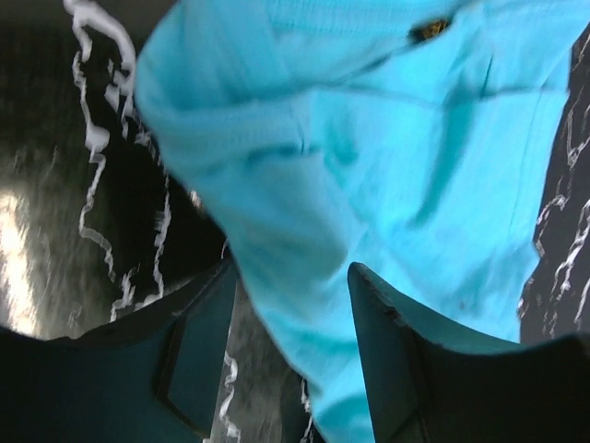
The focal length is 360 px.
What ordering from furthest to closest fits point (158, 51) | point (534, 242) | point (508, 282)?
point (534, 242)
point (508, 282)
point (158, 51)

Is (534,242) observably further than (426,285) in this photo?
Yes

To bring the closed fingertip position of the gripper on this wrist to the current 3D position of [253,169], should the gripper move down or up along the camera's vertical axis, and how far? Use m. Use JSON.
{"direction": "up", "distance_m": 0.040}

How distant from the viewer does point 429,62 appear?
0.160m

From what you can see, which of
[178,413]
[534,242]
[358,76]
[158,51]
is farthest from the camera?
[534,242]

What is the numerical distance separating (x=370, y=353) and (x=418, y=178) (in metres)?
0.094

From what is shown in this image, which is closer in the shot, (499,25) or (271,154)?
(271,154)

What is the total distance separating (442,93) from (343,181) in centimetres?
6.9

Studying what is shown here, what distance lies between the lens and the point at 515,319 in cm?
22.8

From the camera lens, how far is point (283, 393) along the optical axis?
0.191m

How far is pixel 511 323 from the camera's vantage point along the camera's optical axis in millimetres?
223

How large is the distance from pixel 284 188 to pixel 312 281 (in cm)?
4.3

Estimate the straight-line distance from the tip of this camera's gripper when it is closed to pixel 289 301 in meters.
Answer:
0.017

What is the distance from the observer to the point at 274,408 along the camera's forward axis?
192mm

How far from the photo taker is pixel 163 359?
0.071 metres

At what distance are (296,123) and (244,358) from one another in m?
0.113

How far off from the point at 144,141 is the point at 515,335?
246 millimetres

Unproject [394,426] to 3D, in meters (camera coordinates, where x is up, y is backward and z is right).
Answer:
(-0.049, -0.086, 0.024)

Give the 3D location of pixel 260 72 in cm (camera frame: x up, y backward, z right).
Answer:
(5.6, -13.1, -1.3)

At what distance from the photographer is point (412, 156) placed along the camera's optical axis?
168 millimetres

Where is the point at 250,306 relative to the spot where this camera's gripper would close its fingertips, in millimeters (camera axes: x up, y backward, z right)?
(-19, -18, -20)

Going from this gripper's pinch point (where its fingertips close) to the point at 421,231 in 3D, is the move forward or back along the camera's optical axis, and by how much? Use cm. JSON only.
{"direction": "forward", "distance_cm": 3.1}

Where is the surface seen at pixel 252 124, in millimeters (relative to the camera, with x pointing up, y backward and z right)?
(35, -126, -16)

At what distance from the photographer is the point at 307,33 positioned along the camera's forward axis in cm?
13.6

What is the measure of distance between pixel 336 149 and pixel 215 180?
0.173 feet

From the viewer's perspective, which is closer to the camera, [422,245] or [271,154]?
[271,154]

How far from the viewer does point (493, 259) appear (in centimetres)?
21.0
